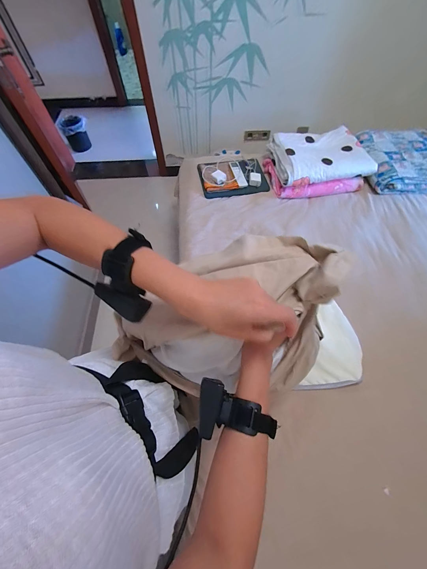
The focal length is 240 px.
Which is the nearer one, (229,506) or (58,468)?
(58,468)

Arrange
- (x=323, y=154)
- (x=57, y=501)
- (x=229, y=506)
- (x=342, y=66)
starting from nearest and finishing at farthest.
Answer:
(x=57, y=501)
(x=229, y=506)
(x=323, y=154)
(x=342, y=66)

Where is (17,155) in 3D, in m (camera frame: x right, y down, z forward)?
(-0.716, -0.470, 0.862)

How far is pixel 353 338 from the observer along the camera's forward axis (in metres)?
0.787

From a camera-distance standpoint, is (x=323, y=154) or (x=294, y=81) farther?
(x=294, y=81)

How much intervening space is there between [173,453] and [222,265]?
0.284 metres

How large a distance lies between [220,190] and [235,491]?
1141 millimetres

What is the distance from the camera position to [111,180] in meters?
2.091

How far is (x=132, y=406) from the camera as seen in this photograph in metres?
0.325

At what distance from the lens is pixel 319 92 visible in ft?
5.302

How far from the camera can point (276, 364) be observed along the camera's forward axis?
37.5 cm

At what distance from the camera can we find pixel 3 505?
135mm

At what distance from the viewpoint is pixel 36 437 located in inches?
6.98

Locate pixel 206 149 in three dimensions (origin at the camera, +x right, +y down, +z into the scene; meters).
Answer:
(-0.055, -1.080, 1.896)

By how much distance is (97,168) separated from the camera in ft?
7.358

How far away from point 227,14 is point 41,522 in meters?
1.936

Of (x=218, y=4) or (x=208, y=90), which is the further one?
(x=208, y=90)

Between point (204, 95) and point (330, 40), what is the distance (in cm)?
81.0

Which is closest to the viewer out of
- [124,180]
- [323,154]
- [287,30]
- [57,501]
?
[57,501]

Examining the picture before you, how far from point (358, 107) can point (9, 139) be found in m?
2.123

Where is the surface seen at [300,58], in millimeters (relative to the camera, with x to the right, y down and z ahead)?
(535, -1390, 1455)

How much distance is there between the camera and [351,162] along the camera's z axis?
112.2 centimetres

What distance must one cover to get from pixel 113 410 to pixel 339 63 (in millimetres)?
2215
